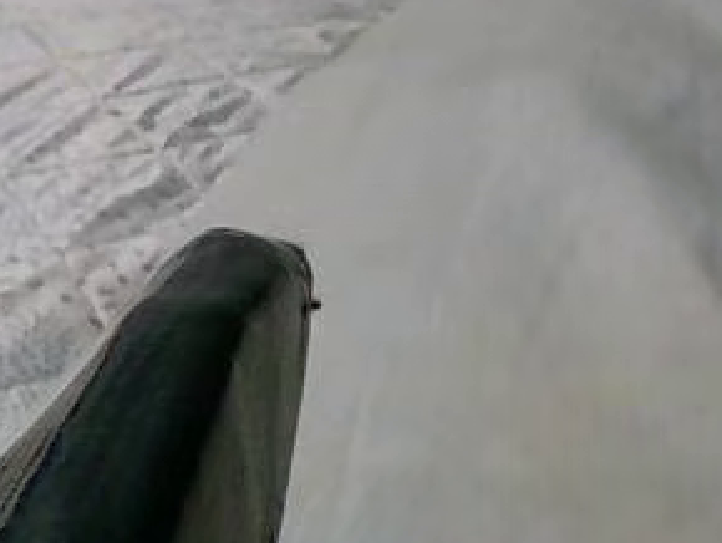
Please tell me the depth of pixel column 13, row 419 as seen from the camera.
Pixel column 13, row 419 lies at roughly 438 millimetres from the camera.
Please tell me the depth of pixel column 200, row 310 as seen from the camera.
Pixel column 200, row 310 lies at roughly 79 millimetres from the camera.
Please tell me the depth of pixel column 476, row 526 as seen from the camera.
Pixel column 476, row 526 lies at roughly 183 millimetres from the camera.
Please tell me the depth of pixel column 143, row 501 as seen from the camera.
Pixel column 143, row 501 lies at roughly 64 millimetres from the camera.
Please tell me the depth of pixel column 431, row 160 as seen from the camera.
Pixel column 431, row 160 lies at roughly 273 millimetres from the camera.
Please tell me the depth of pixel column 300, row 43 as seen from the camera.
Pixel column 300, row 43 lies at roughly 823 millimetres from the camera.
